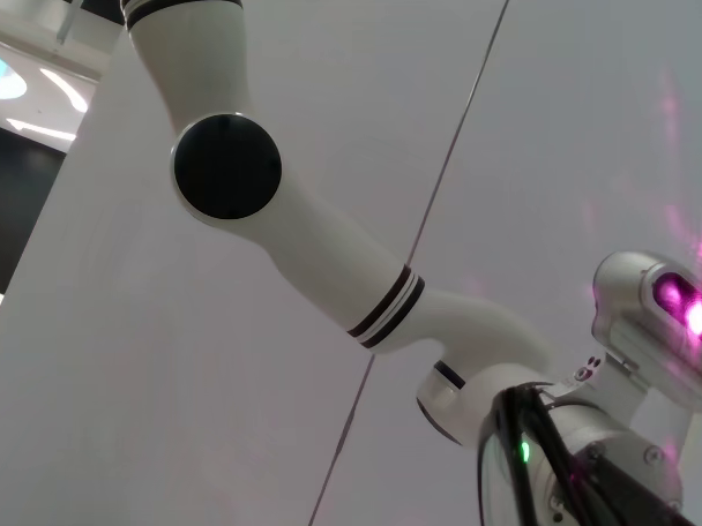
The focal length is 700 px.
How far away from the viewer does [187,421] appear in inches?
27.77

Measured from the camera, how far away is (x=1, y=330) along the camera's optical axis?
0.683 metres

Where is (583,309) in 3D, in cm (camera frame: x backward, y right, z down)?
(-78.4, 26.1, 5.2)

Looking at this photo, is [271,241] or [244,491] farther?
[244,491]

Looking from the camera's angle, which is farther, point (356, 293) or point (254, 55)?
point (254, 55)

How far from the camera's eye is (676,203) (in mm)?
808

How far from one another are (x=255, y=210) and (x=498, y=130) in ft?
1.481

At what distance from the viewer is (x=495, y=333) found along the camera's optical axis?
0.457 metres

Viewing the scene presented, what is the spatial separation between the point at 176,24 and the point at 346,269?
17.2cm

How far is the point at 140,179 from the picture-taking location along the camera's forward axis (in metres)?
0.709

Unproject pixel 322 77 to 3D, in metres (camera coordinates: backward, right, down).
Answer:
(-0.749, -0.030, -0.198)

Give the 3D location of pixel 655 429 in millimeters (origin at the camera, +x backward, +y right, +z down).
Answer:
(-792, 343, 188)

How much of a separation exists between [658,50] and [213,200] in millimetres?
643

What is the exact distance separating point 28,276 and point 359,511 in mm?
406

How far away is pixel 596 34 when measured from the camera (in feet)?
2.641

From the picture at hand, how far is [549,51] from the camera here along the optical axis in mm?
794

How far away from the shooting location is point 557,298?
30.68 inches

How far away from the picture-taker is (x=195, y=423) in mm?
706

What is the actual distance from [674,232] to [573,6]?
284mm

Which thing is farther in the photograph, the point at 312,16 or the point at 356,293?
the point at 312,16
